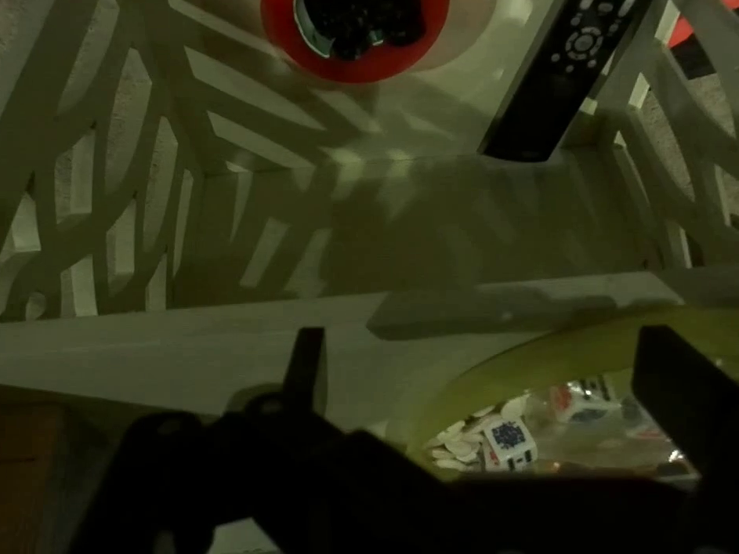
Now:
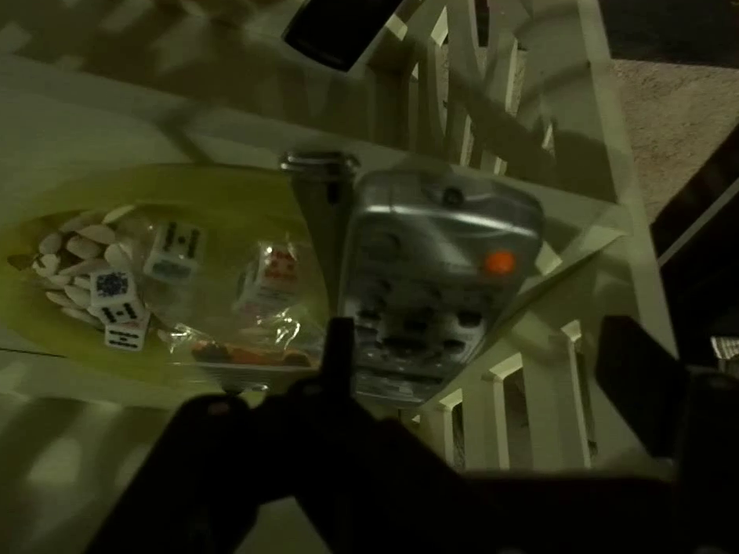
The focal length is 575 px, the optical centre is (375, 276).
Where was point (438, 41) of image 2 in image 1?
[637, 104]
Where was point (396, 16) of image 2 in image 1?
[588, 98]
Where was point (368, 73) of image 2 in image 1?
[566, 154]
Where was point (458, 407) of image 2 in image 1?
out of view
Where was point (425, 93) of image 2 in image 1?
[642, 158]
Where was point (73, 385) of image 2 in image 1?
hidden
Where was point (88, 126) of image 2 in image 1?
[517, 324]
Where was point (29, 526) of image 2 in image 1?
out of view
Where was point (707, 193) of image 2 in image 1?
out of view
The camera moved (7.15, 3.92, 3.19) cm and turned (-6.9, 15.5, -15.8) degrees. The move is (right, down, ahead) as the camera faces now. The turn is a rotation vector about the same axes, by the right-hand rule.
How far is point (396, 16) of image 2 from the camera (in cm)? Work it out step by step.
In image 1: (588, 98)
Lens distortion: small
With the camera's turn undone = (588, 98) rotated by (6.9, -15.5, 15.8) degrees = (477, 78)
Shift in x = 477 - 396 = 81 px
Pixels from centre = 477 - 375 = 102 px
Depth = (focal length · move right - pixels from centre · move ahead) / shift = (575 · 7.15 - 102 · 3.19) / 81 = (4111.25 - 325.38) / 81 = 3785.87 / 81 = 46.7 cm
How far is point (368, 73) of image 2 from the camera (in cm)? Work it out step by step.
In image 1: (566, 154)
Lens distortion: small
With the camera's turn undone = (566, 154) rotated by (6.9, -15.5, 15.8) degrees = (443, 124)
Shift in x = 443 - 368 = 75 px
Pixels from centre = 443 - 375 = 68 px
Depth = (focal length · move right - pixels from centre · move ahead) / shift = (575 · 7.15 - 68 · 3.19) / 75 = (4111.25 - 216.92) / 75 = 3894.33 / 75 = 51.9 cm
